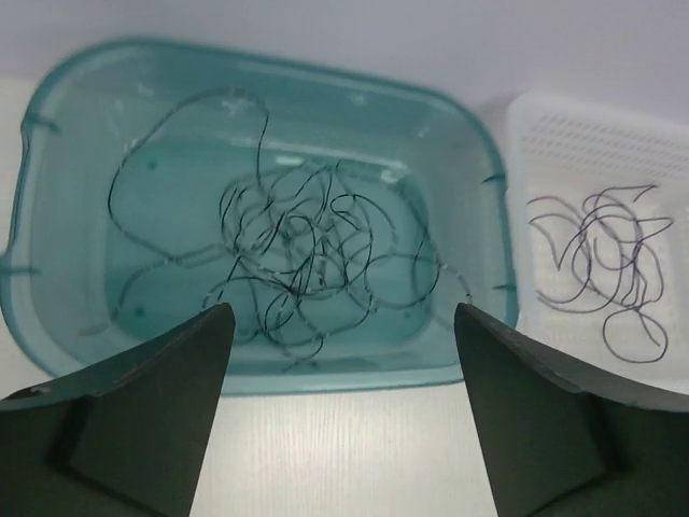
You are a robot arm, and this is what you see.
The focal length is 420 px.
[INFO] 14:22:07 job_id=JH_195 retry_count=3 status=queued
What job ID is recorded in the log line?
The recorded job ID is JH_195.
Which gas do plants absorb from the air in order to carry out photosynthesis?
Plants absorb carbon dioxide from the air for photosynthesis.
is the white basket at [581, 108] further away than 200 millimeters from cam
Yes or no?
Yes
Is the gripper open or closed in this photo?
The gripper is open.
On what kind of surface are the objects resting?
The objects are resting on a plain, pale, whitish surface.
quick check: pixel [508, 32] or pixel [132, 372] closer to cam?
Pixel [132, 372]
Between pixel [132, 372] and the teal tub at [268, 64], what's the distance?
Roughly 309 millimeters
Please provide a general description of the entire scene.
Two containers stand side by side, a large translucent teal one and a white one with a perforated side at the right. Both hold tangled, dark, thin strands that resemble cables or cords. Two dark gripper fingers extend into view from the lower corners.
Is pixel [445, 199] in front of the teal tub at [268, 64], as seen from the camera? Yes or no?
No
